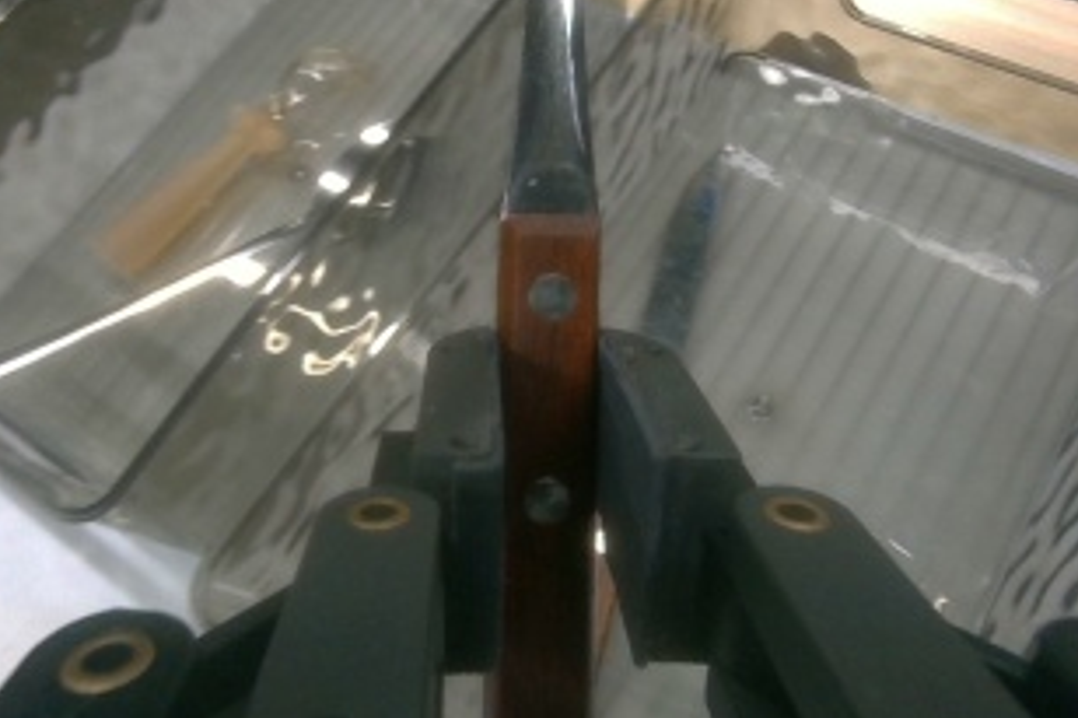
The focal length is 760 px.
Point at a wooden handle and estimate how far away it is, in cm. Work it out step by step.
Position in the image: (141, 236)
Endpoints: (110, 265), (275, 119)
Apparent size = √((275 - 110)² + (265 - 119)²) = 220 px
Real size ≈ 8.3 cm
Depth = focal length · real size / apparent size = 760 · 8.3 / 220 = 28.7 cm
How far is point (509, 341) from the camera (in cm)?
8.8
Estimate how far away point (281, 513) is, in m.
0.167
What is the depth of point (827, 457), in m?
0.222
